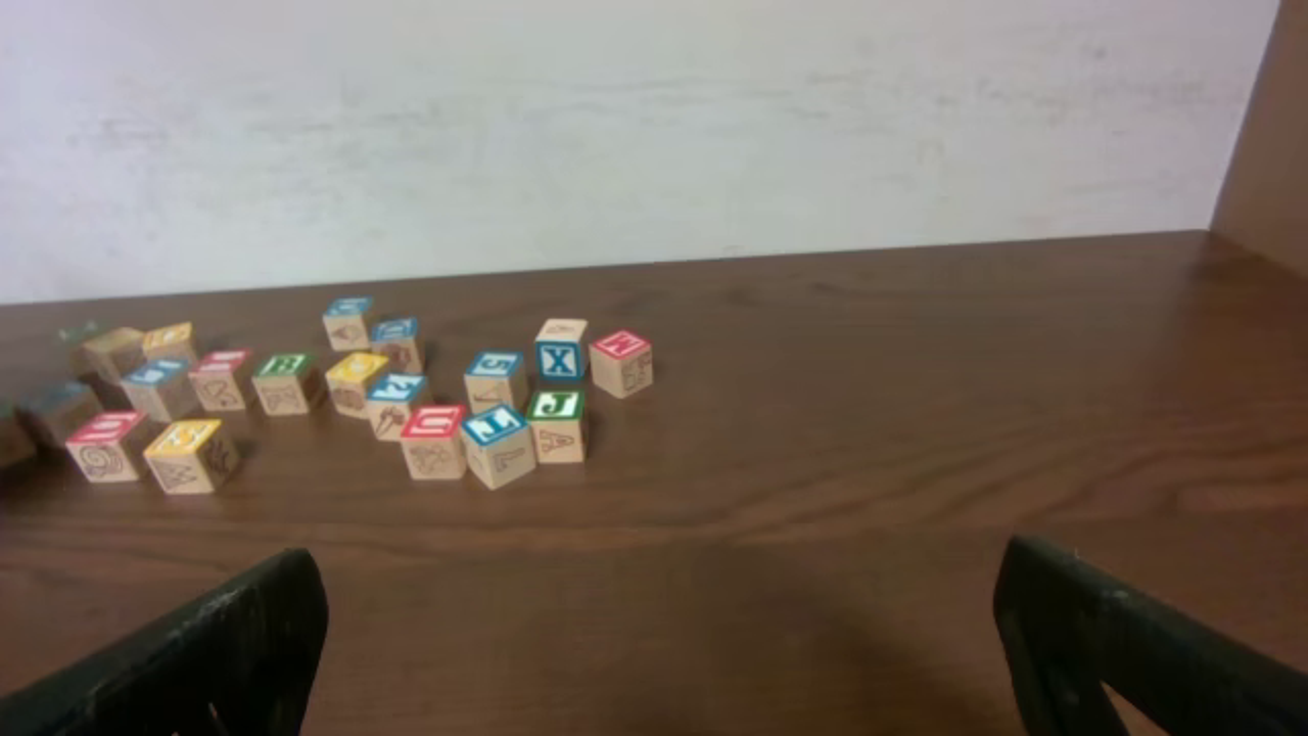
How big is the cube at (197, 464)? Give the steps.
Actual span ≈ 4.6 cm
Edges: (173, 423), (214, 492)
Span in the image = √((214 − 173)² + (492 − 423)²) = 80 px
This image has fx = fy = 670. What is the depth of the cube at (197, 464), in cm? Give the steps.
Depth = focal length × actual span / span in the image = 670 × 4.6 / 80 = 38.5 cm
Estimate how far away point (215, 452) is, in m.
0.38
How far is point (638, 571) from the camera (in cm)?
31.0
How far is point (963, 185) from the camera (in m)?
0.59
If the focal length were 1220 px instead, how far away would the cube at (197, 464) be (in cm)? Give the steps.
Depth = focal length × actual span / span in the image = 1220 × 4.6 / 80 = 70.2 cm
